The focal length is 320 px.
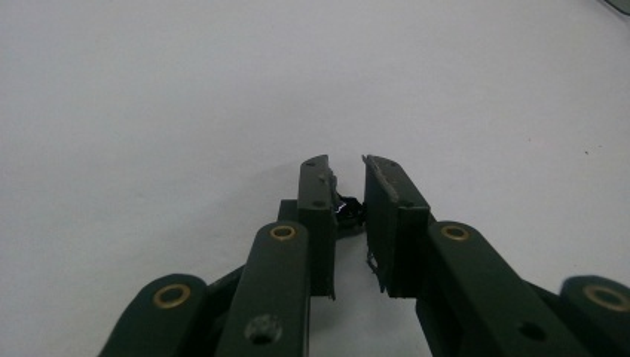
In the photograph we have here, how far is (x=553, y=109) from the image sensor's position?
0.492 ft

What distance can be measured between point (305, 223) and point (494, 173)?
0.090m

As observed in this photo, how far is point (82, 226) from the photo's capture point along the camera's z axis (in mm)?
102

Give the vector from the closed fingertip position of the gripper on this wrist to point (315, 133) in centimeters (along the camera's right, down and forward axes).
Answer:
(-1.0, -2.0, 1.8)

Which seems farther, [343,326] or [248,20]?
[248,20]

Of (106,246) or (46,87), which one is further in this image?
(46,87)

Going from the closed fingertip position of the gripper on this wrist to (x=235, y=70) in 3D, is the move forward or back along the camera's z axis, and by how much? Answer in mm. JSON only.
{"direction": "forward", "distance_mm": 30}

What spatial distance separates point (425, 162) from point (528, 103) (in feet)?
0.222

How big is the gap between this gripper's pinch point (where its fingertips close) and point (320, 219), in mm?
37

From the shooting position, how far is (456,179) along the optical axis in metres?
0.125

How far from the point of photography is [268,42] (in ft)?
0.501

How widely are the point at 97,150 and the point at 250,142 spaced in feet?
0.179

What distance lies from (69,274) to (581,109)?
0.216 meters

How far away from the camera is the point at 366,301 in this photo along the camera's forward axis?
3.90 inches

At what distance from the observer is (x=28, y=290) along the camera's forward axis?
9.1 cm

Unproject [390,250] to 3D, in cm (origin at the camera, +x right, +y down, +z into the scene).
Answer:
(1.8, 1.7, 7.8)

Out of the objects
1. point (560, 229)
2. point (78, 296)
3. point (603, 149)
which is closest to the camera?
point (78, 296)

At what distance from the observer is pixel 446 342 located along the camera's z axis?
0.066 m

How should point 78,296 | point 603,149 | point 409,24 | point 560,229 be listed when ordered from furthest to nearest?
1. point 409,24
2. point 603,149
3. point 560,229
4. point 78,296

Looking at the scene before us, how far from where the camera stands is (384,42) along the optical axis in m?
0.161

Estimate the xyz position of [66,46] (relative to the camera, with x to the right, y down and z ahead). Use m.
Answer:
(-0.108, -0.057, 0.139)

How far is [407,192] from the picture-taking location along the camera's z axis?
0.079m

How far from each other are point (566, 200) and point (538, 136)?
0.031m

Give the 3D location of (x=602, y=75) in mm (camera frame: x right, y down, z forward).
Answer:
(149, -54, 166)

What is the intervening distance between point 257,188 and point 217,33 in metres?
0.086

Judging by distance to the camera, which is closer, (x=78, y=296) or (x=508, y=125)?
(x=78, y=296)

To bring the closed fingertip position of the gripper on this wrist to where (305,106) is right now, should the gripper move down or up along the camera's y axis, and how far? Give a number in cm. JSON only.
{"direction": "up", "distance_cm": 3.2}
